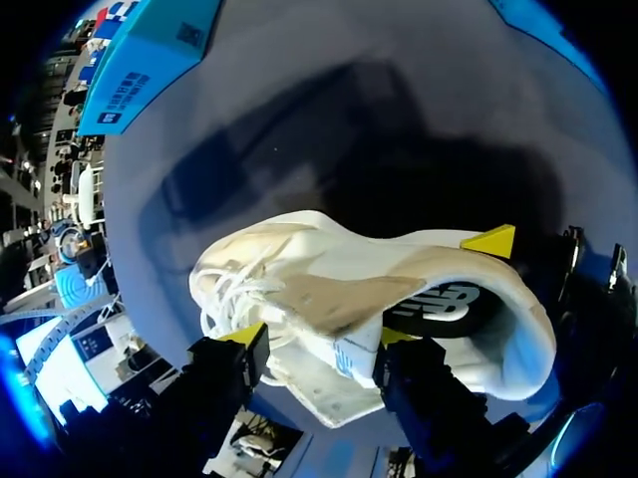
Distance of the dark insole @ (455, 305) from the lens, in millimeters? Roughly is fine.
119

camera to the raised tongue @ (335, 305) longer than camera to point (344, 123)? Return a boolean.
false

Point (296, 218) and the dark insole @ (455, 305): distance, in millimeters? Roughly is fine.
141

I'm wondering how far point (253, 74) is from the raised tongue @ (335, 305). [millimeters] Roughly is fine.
238

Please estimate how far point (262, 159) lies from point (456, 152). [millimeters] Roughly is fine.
173

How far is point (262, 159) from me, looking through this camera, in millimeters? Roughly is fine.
187

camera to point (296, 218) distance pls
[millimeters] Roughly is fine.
175

